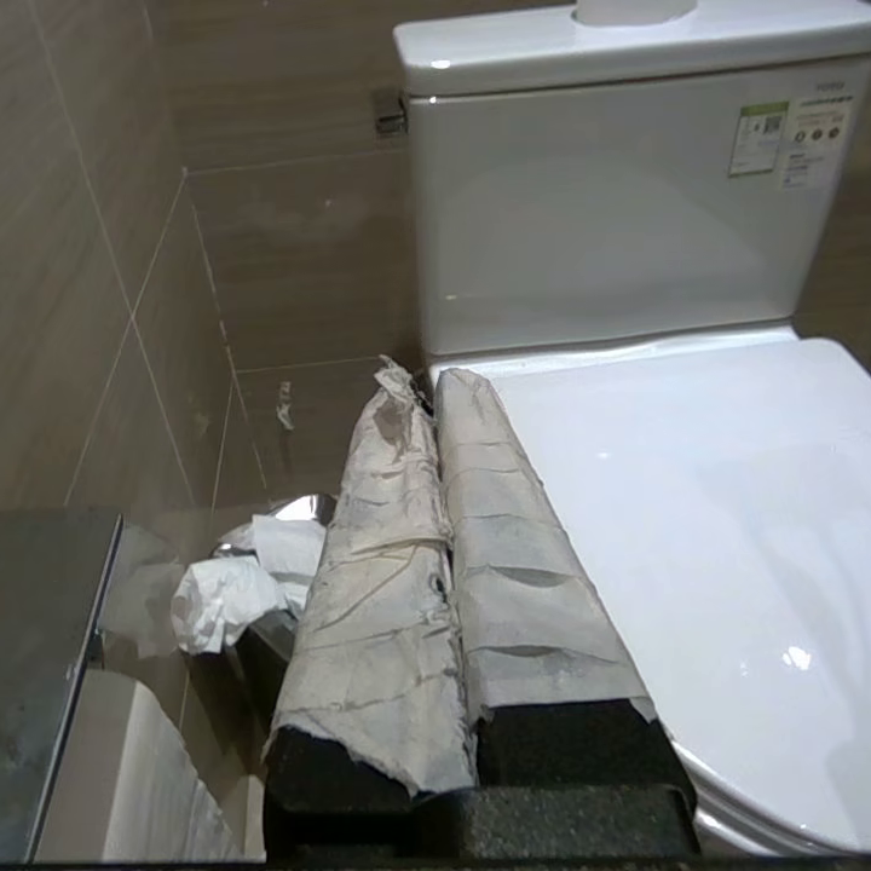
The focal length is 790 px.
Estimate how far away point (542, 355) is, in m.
0.86
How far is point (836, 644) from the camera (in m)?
0.53
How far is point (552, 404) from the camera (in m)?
0.75
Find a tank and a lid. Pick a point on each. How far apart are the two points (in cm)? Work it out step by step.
Tank: at (629, 149), depth ≈ 71.6 cm
Lid: at (807, 578), depth ≈ 57.1 cm
Gap in the image plane ≈ 38.0 cm
Depth gap = 71.6 - 57.1 = 14.5 cm
Distance = sqrt(gap in the image plane^2 + depth gap^2) = sqrt(38.0^2 + 14.5^2) = 40.7 cm
